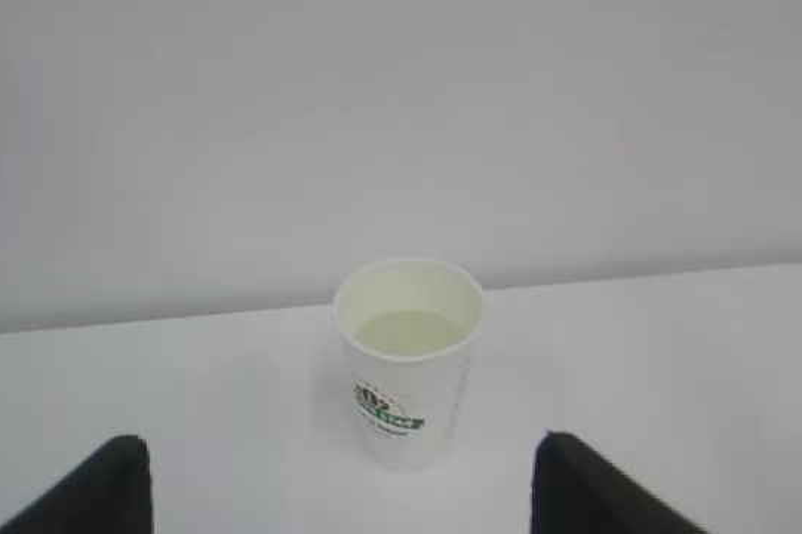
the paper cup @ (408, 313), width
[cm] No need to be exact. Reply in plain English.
The real-world width of the paper cup @ (408, 313) is close to 6 cm.

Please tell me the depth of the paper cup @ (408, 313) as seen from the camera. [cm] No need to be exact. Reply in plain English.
The estimated depth of the paper cup @ (408, 313) from the camera is 45 cm.

